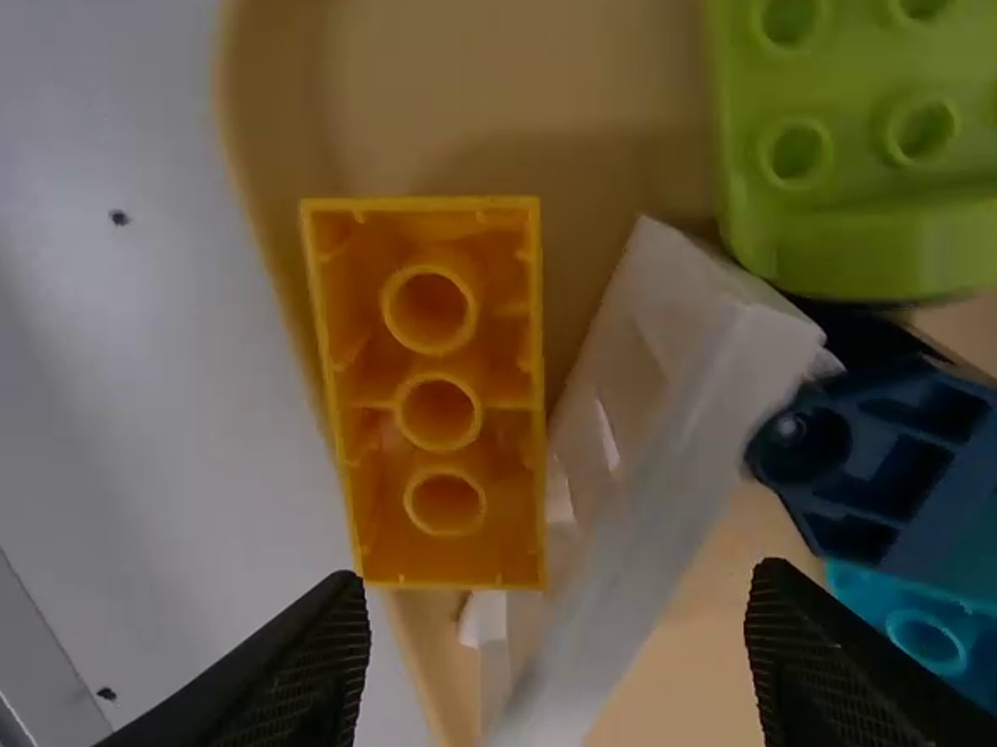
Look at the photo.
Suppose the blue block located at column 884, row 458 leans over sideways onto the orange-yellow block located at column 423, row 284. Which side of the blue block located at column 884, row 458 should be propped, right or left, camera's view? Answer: left
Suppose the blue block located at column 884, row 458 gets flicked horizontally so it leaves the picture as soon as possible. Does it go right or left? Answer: right
